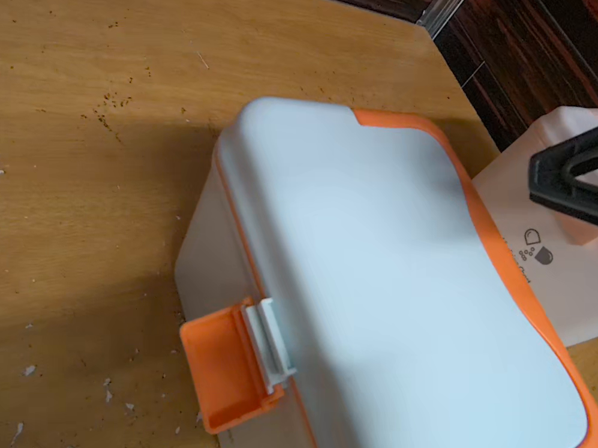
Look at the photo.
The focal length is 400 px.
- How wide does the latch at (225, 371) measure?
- 4cm, roughly.
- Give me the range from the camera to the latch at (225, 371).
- Estimated at 15cm.
